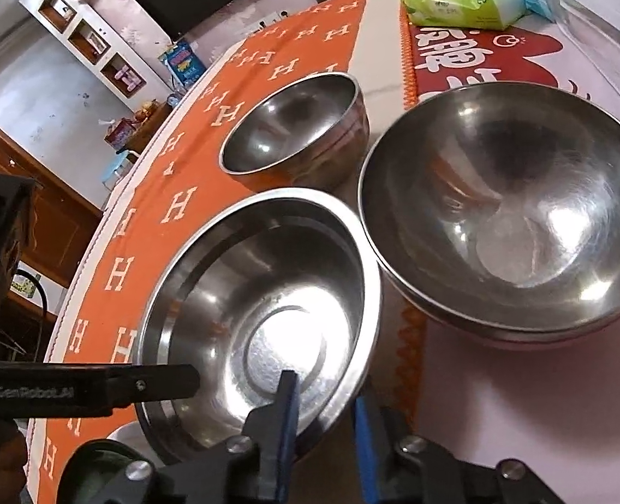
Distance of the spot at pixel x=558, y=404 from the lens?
10.0 centimetres
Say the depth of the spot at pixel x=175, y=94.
227.3 centimetres
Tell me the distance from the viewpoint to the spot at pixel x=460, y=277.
12.6 centimetres
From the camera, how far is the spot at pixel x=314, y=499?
12.7 centimetres
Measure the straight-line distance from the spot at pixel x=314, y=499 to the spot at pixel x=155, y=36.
281.1 centimetres
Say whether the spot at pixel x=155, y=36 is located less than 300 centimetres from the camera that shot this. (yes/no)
Yes
